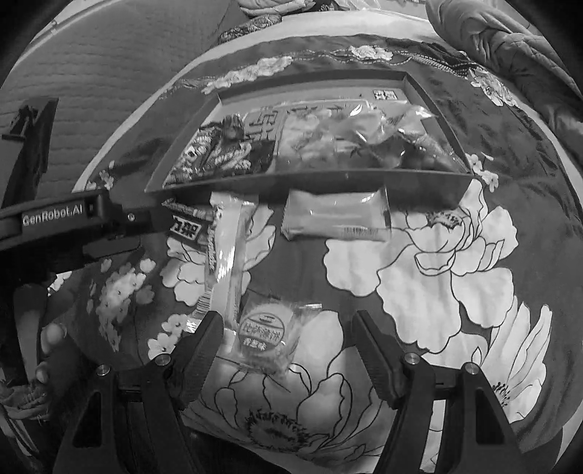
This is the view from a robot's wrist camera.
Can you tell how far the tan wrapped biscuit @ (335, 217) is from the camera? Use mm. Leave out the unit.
148

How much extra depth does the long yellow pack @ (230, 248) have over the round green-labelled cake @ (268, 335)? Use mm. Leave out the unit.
30

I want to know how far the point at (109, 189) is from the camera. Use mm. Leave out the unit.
302

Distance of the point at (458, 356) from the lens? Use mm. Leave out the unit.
94

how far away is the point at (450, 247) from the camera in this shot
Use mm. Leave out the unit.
128

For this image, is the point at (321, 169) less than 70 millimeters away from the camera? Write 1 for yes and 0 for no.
0

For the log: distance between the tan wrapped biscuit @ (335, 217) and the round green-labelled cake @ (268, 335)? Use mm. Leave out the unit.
88

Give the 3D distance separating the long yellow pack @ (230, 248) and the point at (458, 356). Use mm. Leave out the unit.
162

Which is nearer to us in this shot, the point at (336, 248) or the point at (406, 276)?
point at (406, 276)

